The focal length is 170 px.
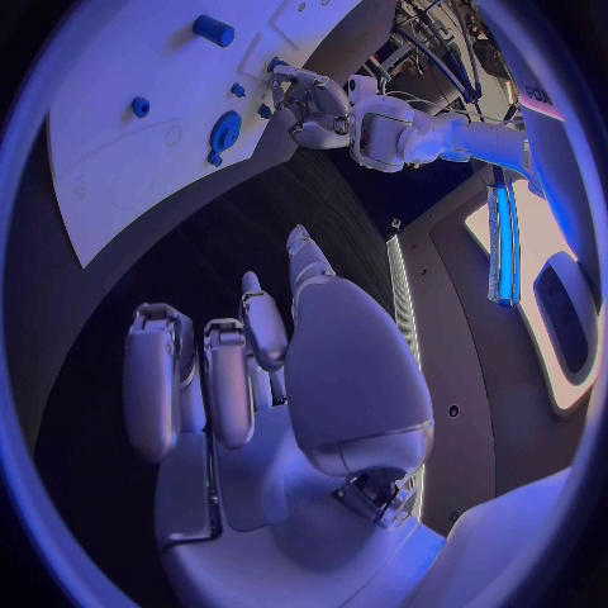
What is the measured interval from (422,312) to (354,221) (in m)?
1.152

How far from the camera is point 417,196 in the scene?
2.169m

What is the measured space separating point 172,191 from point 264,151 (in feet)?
1.036

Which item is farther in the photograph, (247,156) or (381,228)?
(381,228)

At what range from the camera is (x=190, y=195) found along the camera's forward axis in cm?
26.3

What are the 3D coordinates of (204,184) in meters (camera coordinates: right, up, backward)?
(-0.190, 0.193, -0.281)

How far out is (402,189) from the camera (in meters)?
2.198

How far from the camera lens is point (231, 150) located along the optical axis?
26.8 cm

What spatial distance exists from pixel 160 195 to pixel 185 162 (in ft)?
0.174

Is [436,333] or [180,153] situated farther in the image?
[436,333]

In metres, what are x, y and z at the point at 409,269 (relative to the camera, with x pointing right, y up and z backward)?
(1.457, 0.366, -1.960)

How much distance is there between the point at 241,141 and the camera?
0.891 feet

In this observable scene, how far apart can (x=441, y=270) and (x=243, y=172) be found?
81.93 inches

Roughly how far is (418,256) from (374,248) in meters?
0.631

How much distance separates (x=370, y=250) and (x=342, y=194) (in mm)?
695

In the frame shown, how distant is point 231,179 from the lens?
0.370 metres

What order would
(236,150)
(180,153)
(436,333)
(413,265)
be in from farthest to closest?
(413,265), (436,333), (236,150), (180,153)

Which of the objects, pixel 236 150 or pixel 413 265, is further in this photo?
pixel 413 265

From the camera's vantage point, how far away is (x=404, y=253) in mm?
2186

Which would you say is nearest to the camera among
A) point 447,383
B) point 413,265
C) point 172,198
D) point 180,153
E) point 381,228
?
point 180,153

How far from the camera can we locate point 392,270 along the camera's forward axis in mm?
2231

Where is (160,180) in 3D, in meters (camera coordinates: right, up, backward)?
(-0.185, 0.132, -0.159)

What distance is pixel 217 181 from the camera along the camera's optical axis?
32.0cm
